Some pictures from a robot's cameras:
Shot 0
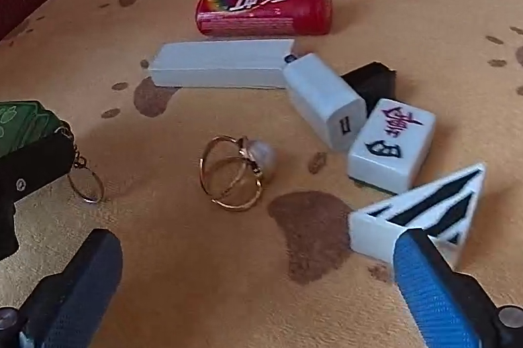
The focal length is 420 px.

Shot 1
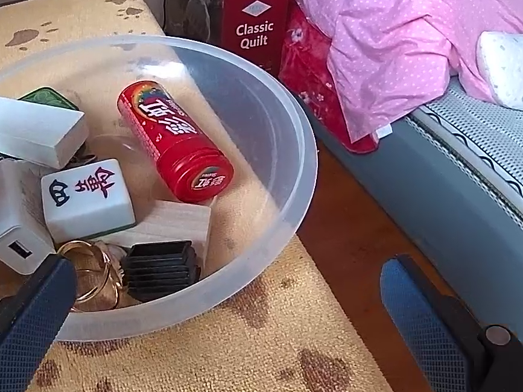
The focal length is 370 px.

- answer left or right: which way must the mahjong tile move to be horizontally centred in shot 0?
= left
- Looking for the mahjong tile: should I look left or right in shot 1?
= left
